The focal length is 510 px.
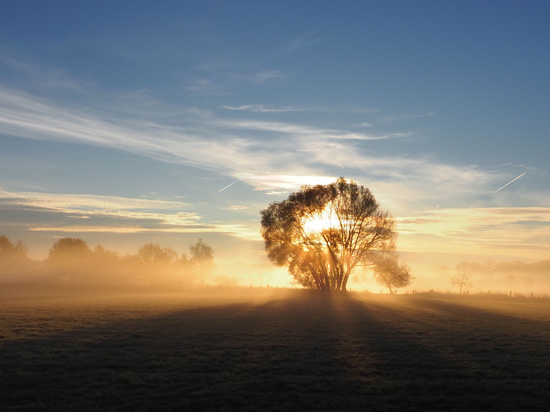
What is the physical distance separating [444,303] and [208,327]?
32097 millimetres

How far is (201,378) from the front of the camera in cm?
1517

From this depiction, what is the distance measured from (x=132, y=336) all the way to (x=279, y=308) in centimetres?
2069

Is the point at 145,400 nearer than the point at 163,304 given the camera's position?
Yes

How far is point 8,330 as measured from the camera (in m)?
26.2

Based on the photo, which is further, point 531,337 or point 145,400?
point 531,337

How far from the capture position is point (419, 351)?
20.2 m

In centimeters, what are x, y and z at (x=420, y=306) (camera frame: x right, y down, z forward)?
(1420, 978, 4800)

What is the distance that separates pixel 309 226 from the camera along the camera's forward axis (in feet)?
215

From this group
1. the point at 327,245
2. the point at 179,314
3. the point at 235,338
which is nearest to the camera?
the point at 235,338

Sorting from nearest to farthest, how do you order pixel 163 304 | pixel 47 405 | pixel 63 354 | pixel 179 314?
pixel 47 405
pixel 63 354
pixel 179 314
pixel 163 304

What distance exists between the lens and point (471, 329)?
27.8 metres

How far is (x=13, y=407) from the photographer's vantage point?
39.1 feet

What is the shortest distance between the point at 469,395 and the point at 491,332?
50.4 ft

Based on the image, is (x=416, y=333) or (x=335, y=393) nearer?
(x=335, y=393)

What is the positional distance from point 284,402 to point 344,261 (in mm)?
53875

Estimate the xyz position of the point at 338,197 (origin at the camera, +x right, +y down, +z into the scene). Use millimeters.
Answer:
(8093, -1040, 64134)

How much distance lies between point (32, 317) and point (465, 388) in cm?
2826

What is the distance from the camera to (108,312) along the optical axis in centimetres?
3718

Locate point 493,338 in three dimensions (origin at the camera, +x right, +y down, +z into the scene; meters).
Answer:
(10.81, 6.57, 24.01)

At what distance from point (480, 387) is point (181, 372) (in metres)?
9.08

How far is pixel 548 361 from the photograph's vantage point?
57.8 feet

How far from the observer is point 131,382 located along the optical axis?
48.1 ft
